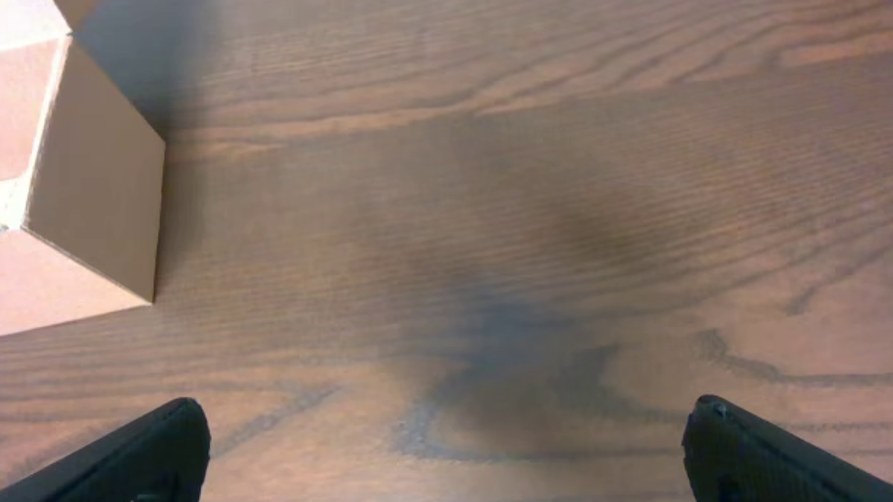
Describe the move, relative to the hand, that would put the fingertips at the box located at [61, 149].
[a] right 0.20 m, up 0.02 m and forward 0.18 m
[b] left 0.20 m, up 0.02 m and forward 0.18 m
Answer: [b]
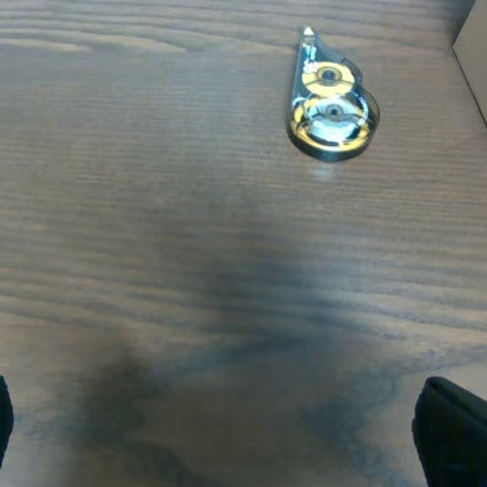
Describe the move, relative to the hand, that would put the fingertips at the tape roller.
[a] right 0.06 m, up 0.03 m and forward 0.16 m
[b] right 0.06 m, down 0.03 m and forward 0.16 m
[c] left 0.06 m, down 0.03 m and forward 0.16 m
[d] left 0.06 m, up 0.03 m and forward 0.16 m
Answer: [a]
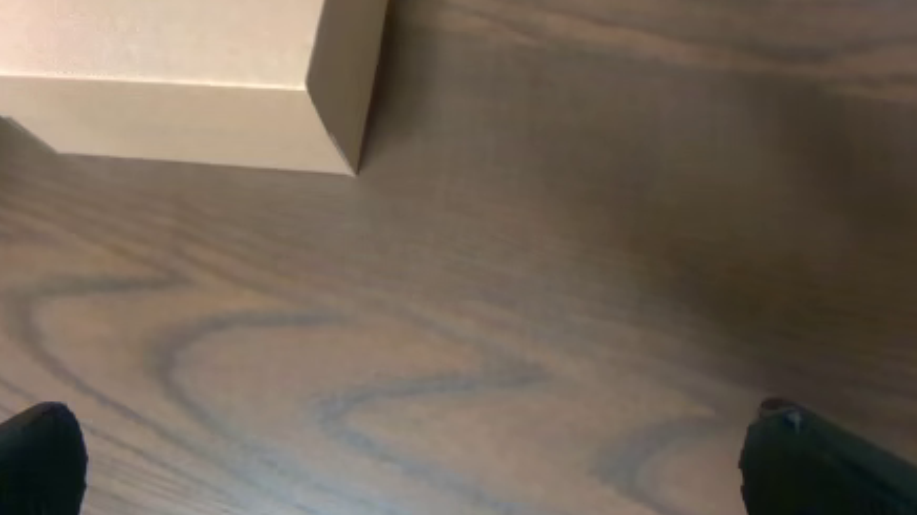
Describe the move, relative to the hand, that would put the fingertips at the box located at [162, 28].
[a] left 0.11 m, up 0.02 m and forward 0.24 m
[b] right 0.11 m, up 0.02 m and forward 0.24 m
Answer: [a]
